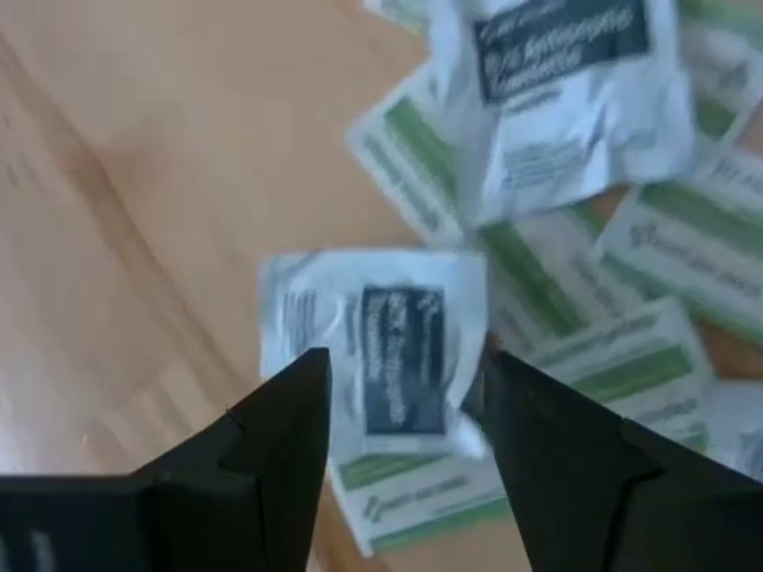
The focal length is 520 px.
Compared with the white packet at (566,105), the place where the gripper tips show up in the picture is lower.
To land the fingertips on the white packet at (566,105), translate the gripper 3 cm to the right, 6 cm up and 3 cm forward.
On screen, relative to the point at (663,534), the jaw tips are higher.
